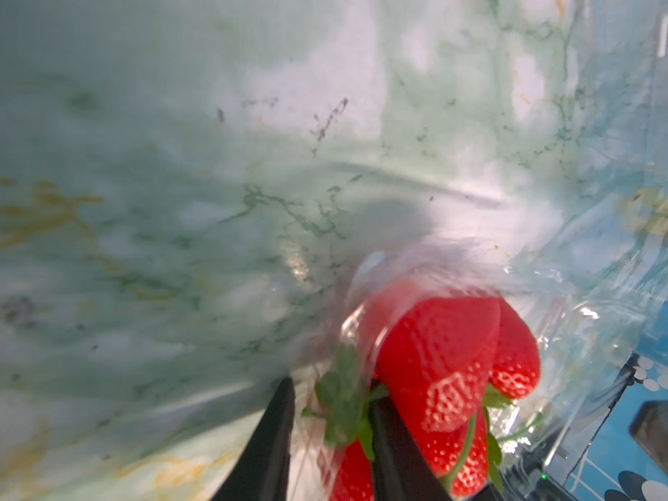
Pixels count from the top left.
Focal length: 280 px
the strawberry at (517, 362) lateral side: right
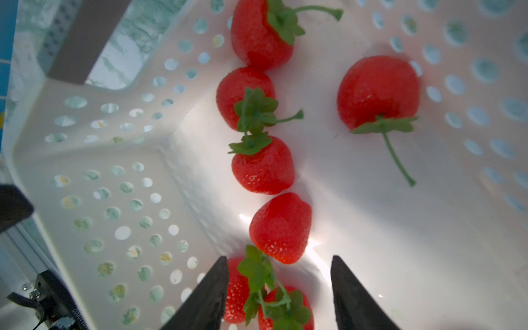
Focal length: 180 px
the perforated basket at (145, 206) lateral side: left
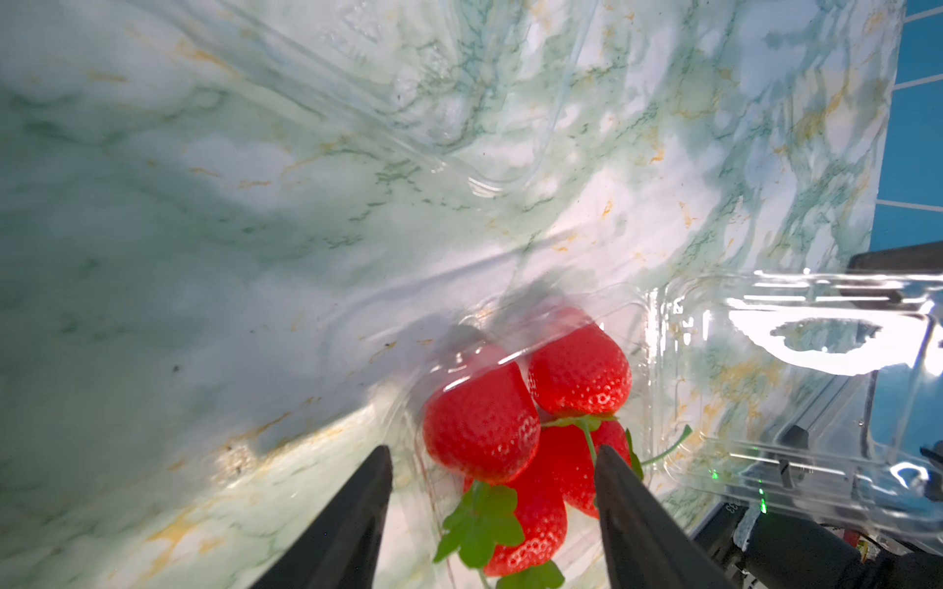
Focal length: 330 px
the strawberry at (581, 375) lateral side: right
